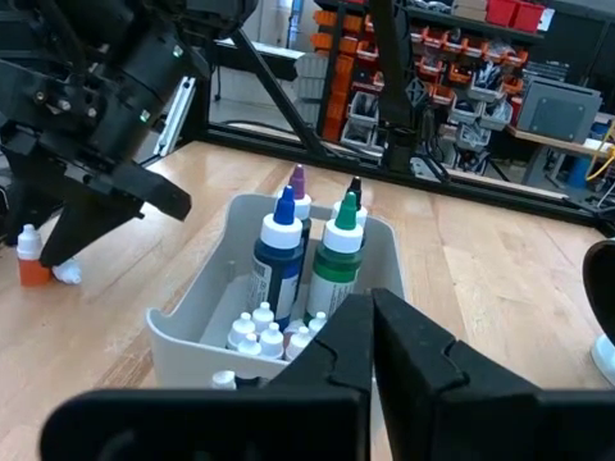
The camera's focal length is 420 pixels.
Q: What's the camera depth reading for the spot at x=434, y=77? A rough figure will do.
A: 2104 millimeters
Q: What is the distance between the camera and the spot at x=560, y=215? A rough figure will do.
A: 686 millimeters
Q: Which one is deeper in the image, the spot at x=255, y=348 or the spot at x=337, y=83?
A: The spot at x=337, y=83
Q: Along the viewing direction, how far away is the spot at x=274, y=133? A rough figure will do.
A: 799 millimeters
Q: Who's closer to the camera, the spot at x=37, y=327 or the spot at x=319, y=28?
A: The spot at x=37, y=327
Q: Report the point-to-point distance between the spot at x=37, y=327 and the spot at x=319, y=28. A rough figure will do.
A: 2499 millimeters
